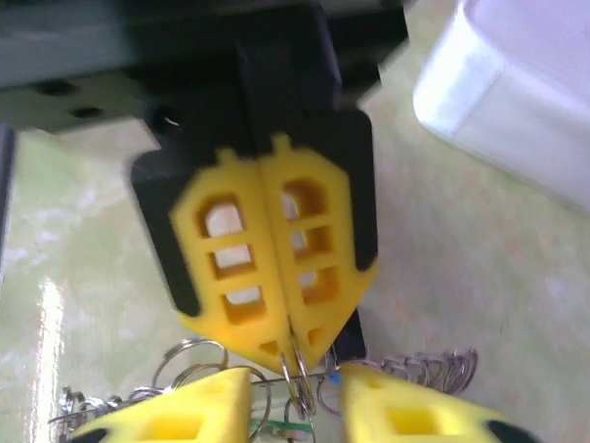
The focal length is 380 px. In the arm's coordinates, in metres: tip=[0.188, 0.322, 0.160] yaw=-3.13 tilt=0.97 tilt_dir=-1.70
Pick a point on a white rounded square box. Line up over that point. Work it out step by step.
White rounded square box: at (530, 98)
Spot straight below the gripper: (292, 387)
Gap right in the picture: about 0.210 m
Gap up in the picture: about 0.225 m
Picture right, in the arm's axes = (cos(yaw), sin(yaw)) = (cos(-3.13), sin(-3.13)) = (-1.000, -0.012)
Picture up, in the arm's axes = (-sin(yaw), cos(yaw)) = (0.012, -1.000)
Move = gap right * picture right + gap up * picture up = 0.210 * (-1.000, -0.012) + 0.225 * (0.012, -1.000) = (-0.207, -0.228) m
New position = tip + move = (0.188, 0.322) + (-0.207, -0.228) = (-0.019, 0.094) m
Length of the move = sqrt((-0.207)^2 + (-0.228)^2) = 0.308 m
Already lined up (within 0.02 m)? 0.308 >= 0.02, so no
